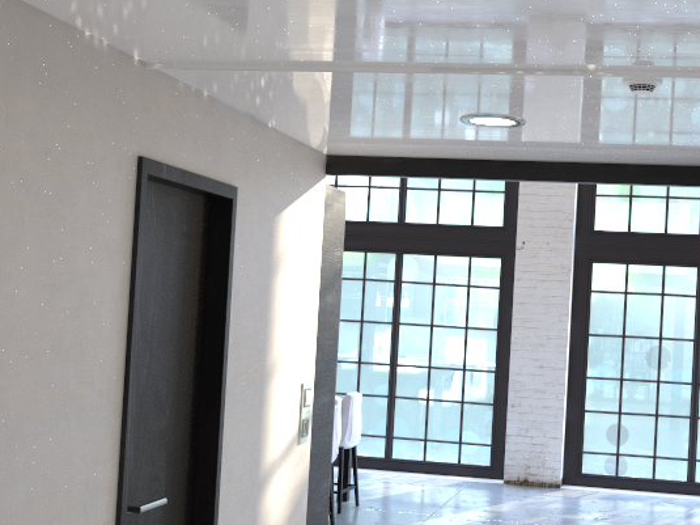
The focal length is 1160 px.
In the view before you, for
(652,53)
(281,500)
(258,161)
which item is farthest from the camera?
(281,500)

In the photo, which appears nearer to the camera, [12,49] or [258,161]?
[12,49]

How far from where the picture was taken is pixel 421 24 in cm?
268

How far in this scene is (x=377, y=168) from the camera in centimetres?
505

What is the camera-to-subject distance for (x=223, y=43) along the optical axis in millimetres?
3038

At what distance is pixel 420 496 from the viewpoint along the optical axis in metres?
10.1

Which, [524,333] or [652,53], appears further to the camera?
[524,333]

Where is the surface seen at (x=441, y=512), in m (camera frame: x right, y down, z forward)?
(0.74, 2.03, 9.36)

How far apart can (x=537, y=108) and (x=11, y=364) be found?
1781 mm

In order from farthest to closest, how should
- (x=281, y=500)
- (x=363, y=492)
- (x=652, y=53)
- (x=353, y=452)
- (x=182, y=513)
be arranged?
(x=363, y=492) → (x=353, y=452) → (x=281, y=500) → (x=182, y=513) → (x=652, y=53)

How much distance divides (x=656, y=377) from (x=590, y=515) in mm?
2104

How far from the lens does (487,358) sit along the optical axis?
11551 millimetres

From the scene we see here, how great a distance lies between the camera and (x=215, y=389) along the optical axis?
13.1 ft

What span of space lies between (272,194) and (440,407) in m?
7.49

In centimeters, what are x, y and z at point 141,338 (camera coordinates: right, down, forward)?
(-62, 23, 355)

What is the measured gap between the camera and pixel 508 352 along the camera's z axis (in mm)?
11435

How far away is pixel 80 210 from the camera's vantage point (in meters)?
3.04

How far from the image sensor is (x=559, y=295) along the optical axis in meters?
11.1

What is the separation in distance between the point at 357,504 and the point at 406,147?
17.7ft

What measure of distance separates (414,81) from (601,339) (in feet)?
27.3

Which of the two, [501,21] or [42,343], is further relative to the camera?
[42,343]

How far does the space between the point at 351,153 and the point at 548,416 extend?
6.61 metres

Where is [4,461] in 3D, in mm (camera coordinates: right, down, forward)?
(-794, 460, 2746)
